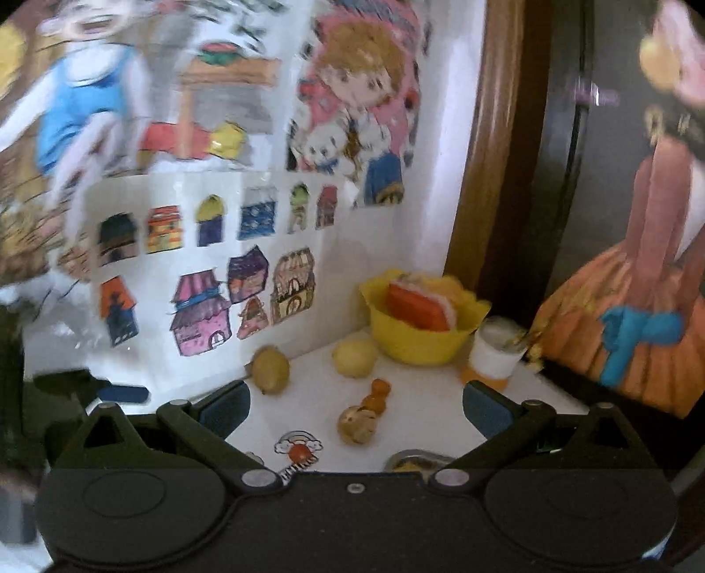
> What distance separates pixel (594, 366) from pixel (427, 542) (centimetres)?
about 89.1 centimeters
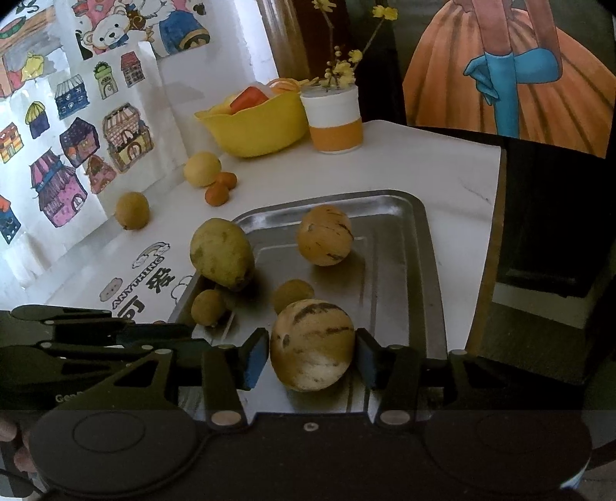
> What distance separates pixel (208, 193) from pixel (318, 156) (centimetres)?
about 16.8 centimeters
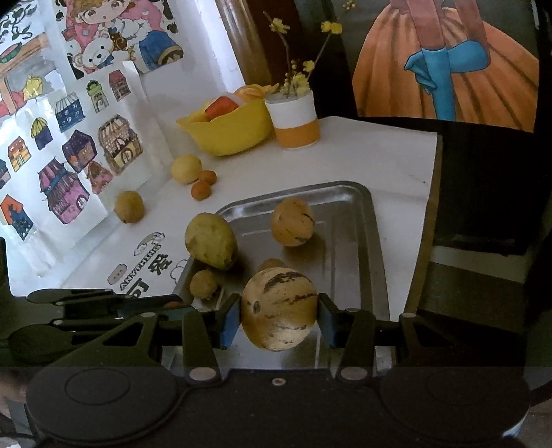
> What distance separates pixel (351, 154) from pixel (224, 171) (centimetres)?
about 22.6 centimeters
